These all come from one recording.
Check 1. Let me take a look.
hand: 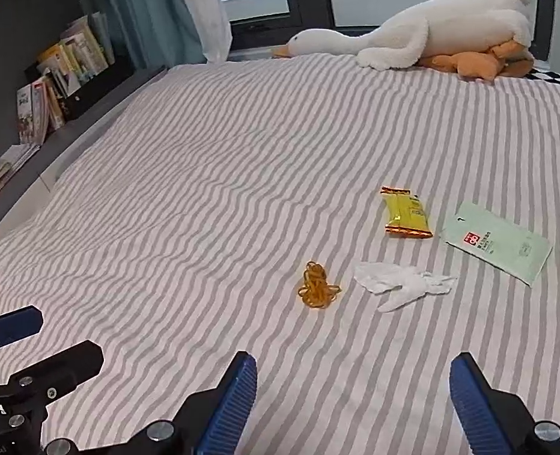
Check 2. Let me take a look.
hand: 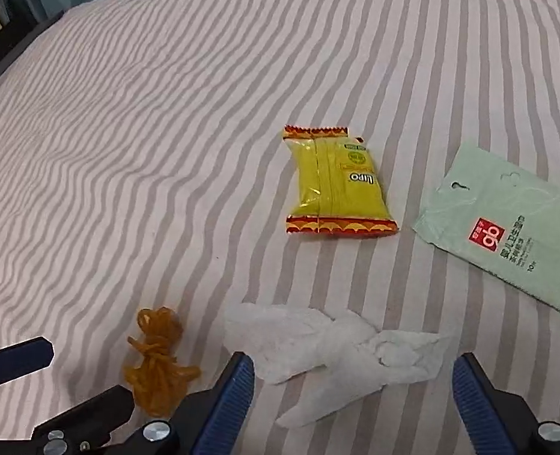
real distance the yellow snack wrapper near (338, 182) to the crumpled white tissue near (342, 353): 0.098 m
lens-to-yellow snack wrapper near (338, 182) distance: 0.216 m
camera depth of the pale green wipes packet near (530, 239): 0.182 m
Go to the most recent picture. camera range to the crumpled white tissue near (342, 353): 0.184 m
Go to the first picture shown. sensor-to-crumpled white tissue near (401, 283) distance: 0.434 m
